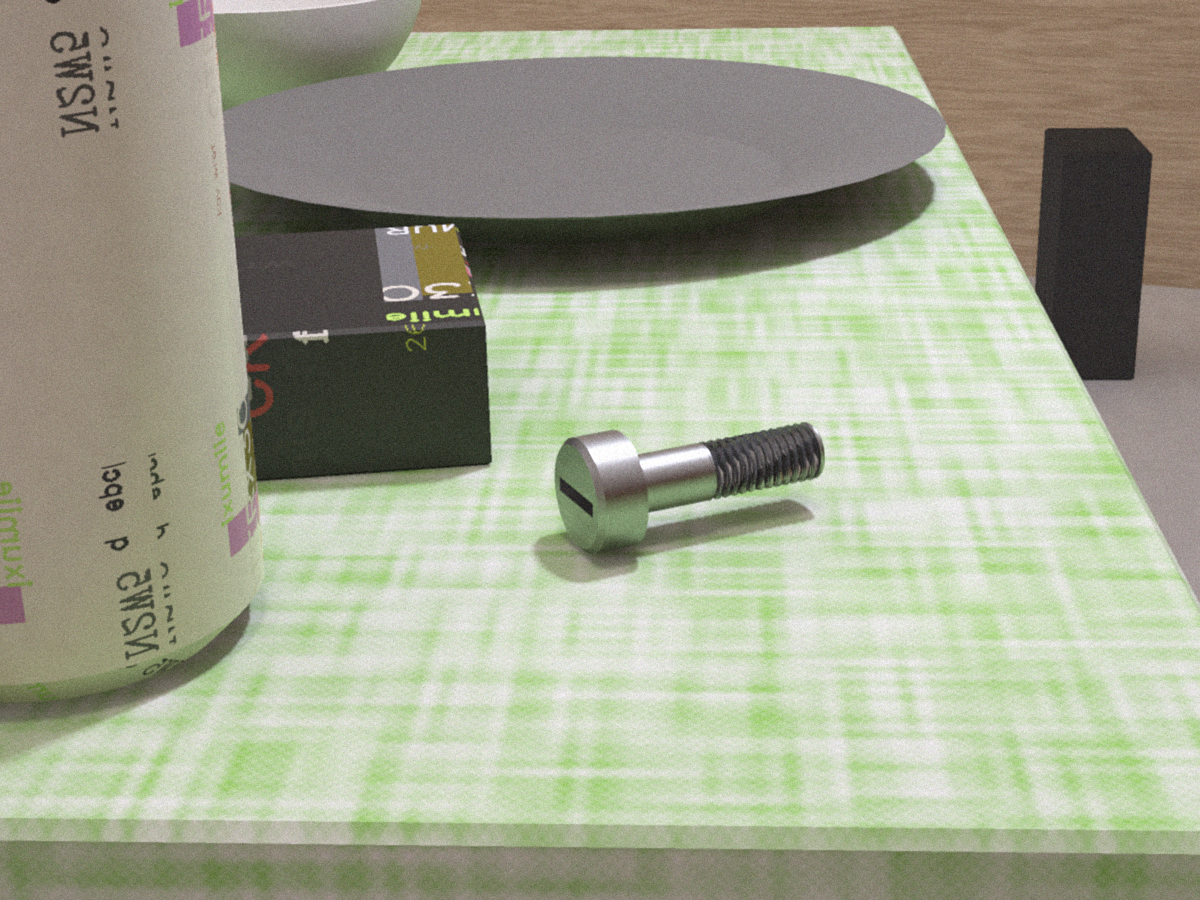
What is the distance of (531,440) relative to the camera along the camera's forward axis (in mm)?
362

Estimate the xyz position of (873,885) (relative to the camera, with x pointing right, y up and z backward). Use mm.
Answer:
(33, -53, -238)

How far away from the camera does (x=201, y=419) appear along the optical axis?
26.8cm

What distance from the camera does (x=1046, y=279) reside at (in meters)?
2.816

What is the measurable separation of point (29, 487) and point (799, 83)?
38.7cm

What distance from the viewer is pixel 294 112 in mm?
577

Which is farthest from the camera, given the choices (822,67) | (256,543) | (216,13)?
(822,67)

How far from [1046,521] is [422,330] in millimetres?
111

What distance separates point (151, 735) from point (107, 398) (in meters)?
0.046

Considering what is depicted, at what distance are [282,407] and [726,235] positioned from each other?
18.2cm

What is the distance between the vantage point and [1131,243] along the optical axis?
107.11 inches

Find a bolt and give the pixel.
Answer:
(643, 484)

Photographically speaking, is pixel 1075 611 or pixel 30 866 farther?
pixel 1075 611

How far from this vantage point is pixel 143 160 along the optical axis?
25.0 cm

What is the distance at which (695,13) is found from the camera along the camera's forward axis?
333.8 centimetres

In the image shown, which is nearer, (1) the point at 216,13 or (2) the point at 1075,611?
(2) the point at 1075,611

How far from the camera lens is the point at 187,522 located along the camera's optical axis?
0.269 metres

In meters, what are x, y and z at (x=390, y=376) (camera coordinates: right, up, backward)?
(-0.037, 0.013, -0.342)
